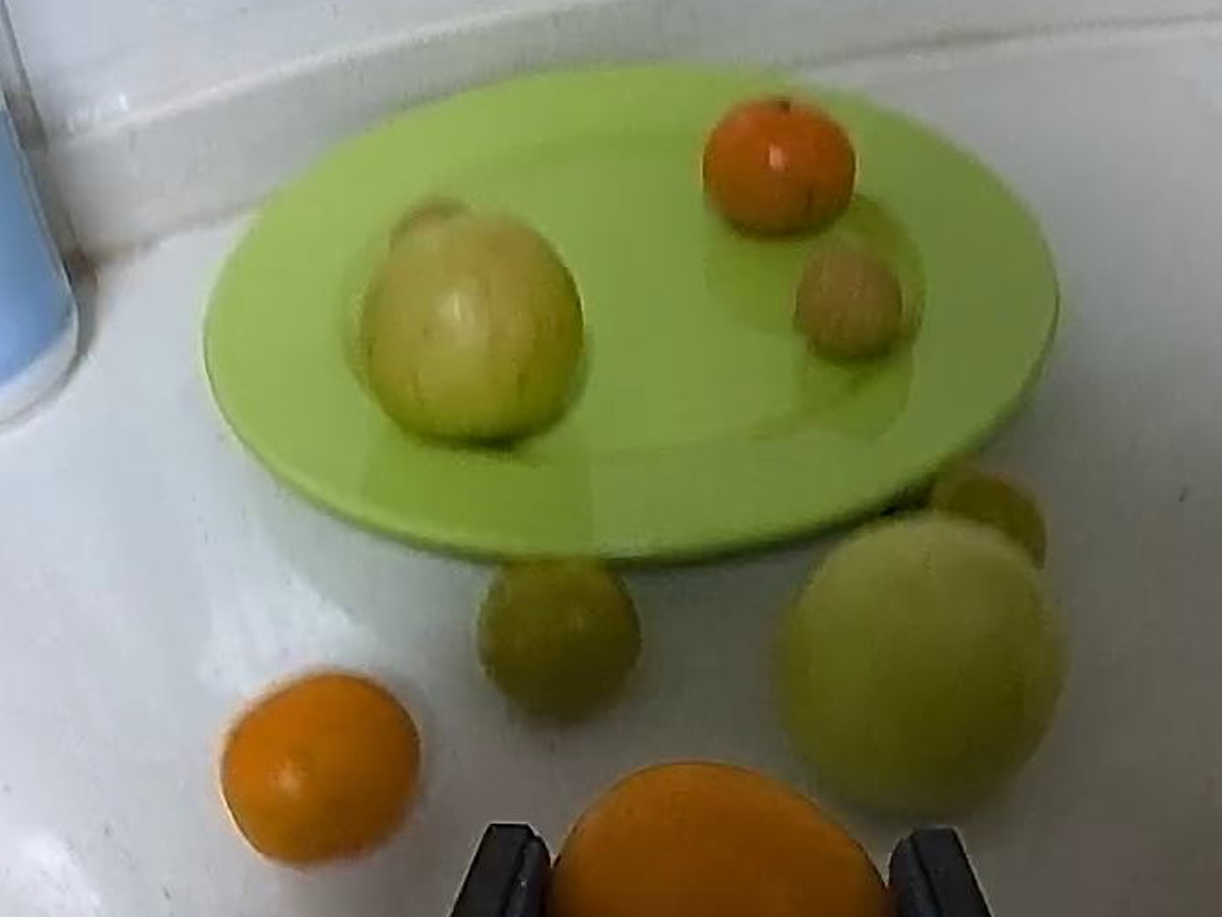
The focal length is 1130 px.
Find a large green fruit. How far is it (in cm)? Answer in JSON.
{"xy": [919, 661], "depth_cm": 17.1}
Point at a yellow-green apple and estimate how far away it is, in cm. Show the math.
Position in the image: (469, 328)
Endpoints: (355, 324), (584, 324)
Apparent size = 584 - 355 = 229 px
True size ≈ 4.9 cm
Depth = focal length × true size / apparent size = 1130 × 4.9 / 229 = 24.2 cm
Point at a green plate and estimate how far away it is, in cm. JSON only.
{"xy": [915, 412], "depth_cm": 24.3}
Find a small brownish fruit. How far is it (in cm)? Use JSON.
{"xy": [849, 299], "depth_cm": 25.6}
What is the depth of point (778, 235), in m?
0.31
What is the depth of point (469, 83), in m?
0.35
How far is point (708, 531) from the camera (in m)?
0.21
